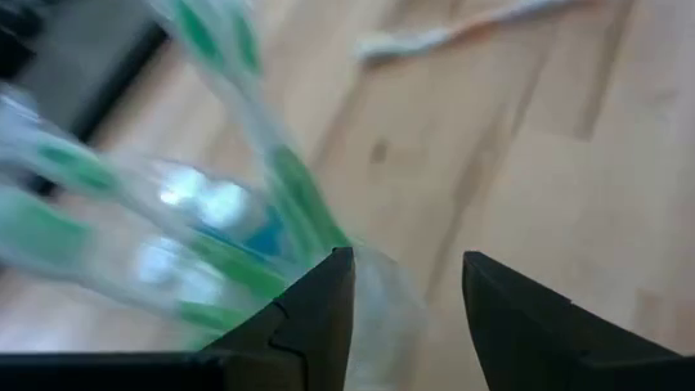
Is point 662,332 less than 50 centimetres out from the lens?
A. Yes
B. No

A

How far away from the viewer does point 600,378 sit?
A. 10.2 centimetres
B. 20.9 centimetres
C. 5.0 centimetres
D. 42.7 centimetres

C

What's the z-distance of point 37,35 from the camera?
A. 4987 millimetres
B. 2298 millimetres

B

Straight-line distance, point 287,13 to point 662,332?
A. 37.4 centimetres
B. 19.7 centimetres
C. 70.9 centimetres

A

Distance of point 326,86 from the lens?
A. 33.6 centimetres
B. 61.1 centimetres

A

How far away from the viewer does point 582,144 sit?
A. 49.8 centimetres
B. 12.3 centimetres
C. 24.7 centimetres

C

